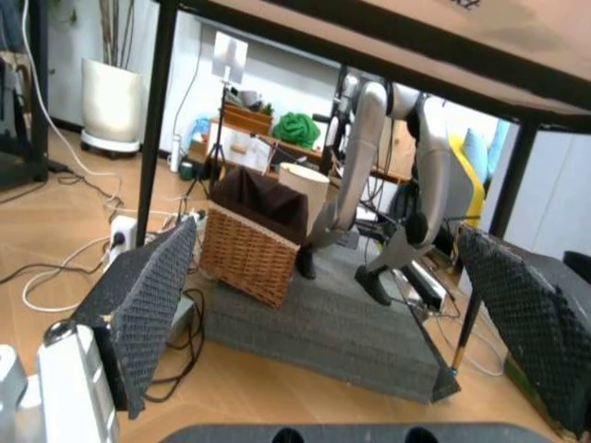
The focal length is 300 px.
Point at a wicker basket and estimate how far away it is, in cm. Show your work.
Pixel: (245, 254)
Opposite edges: (205, 235), (289, 277)
Size in pixels = sqrt((289 - 205)^2 + (277 - 235)^2) = 94 px
True size ≈ 28.6 cm
Distance from the camera = focal length * true size / size in pixels = 300 * 28.6 / 94 = 91.3 cm
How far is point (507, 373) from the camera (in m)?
1.223
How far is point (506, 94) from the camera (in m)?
0.804
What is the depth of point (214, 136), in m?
2.215
